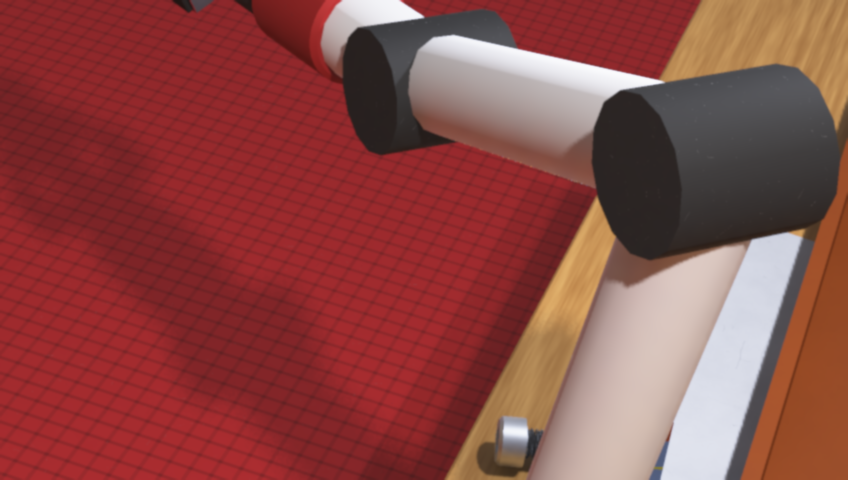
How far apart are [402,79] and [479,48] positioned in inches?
2.38

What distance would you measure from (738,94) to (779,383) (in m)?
0.559

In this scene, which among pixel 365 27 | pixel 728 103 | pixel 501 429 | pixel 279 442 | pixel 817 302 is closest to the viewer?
pixel 728 103

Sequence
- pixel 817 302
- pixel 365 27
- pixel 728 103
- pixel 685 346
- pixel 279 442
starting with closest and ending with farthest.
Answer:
1. pixel 728 103
2. pixel 685 346
3. pixel 365 27
4. pixel 817 302
5. pixel 279 442

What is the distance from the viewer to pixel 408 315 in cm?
265.4

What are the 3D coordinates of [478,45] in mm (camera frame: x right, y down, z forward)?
(27, -96, 1152)

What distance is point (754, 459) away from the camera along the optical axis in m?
1.375

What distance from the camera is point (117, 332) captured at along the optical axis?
2568 millimetres

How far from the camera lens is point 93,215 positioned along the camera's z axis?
8.981ft

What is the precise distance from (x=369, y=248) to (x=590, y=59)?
1.835 ft

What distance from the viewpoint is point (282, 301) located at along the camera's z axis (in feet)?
8.685

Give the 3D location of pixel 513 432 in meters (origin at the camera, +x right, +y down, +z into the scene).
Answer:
(0.055, 0.119, 1.441)

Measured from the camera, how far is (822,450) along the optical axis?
150.2 cm

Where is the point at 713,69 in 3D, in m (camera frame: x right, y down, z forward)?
(0.233, -0.137, 1.878)

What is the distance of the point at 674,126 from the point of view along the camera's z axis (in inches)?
34.87

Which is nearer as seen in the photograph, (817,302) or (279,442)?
(817,302)

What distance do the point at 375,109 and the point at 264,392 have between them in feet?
4.376

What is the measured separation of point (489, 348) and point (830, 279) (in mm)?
994

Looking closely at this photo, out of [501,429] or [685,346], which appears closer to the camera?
[685,346]

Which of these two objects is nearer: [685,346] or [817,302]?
[685,346]

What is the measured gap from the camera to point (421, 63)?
46.41 inches

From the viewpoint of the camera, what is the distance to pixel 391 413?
2.512 meters

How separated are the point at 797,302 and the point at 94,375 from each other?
3.827ft
